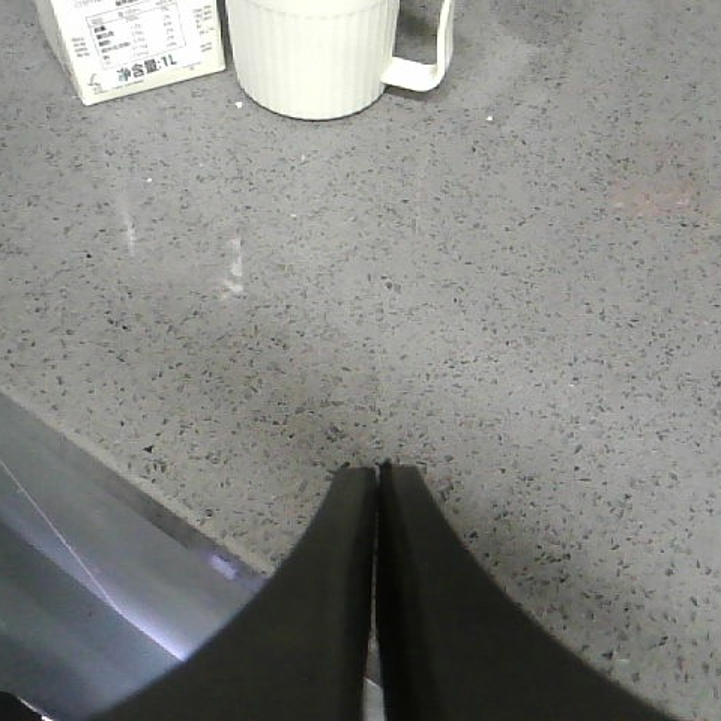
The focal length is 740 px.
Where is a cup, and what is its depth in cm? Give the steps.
Pixel: (311, 59)
Endpoints: (235, 60), (449, 60)
Size in the image = 449 - 235 = 214 px
Actual size ≈ 9.7 cm
Distance = focal length * actual size / size in the image = 740 * 9.7 / 214 = 33.5 cm
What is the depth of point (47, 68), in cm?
35.0
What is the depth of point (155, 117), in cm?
33.6
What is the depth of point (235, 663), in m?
0.06
